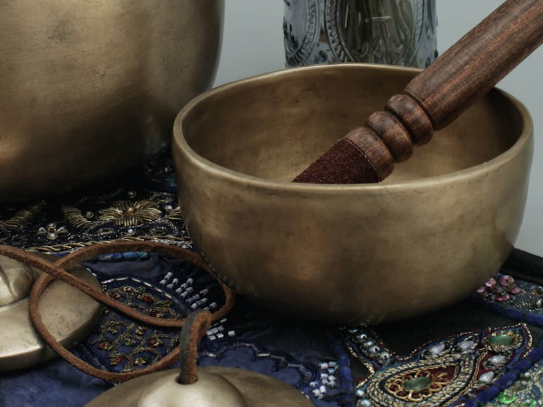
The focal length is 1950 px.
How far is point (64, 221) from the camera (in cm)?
69.7
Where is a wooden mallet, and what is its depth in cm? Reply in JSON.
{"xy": [440, 91], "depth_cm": 64.6}
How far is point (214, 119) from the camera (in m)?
0.677
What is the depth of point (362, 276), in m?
0.595
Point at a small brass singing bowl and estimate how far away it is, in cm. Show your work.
Position in the image: (348, 223)
Edges: (178, 176), (521, 217)
Apparent size = sqrt((521 - 178)^2 + (217 - 176)^2) = 345 px
Real size: about 10.7 cm
Depth = focal length * real size / apparent size = 1950 * 10.7 / 345 = 60.5 cm
